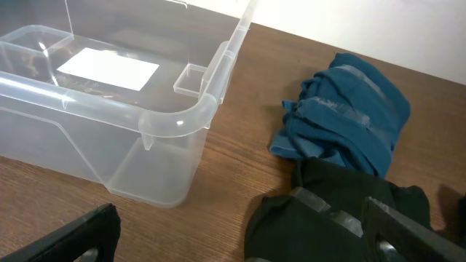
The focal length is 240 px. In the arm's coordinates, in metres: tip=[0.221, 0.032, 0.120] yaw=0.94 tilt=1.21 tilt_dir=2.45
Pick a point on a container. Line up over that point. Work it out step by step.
Container: pixel (117, 65)
Going straight down, the gripper lands: below the image
Offset right in the image ~ -0.162 m
Offset up in the image ~ 0.288 m
Image right, in the arm's axes = (cos(yaw), sin(yaw)) = (cos(0.94), sin(0.94)) = (0.590, 0.808)
Image up, in the arm's axes = (-sin(yaw), cos(yaw)) = (-0.808, 0.590)
Move = offset right * image right + offset up * image up = -0.162 * (0.590, 0.808) + 0.288 * (-0.808, 0.590) = (-0.328, 0.039) m
Goal = tip + move = (0.221, 0.032) + (-0.328, 0.039) = (-0.107, 0.071) m
Distance to move = sqrt((-0.328)**2 + 0.039**2) = 0.330 m
Already lined up (within 0.02 m)? 0.330 >= 0.02, so no
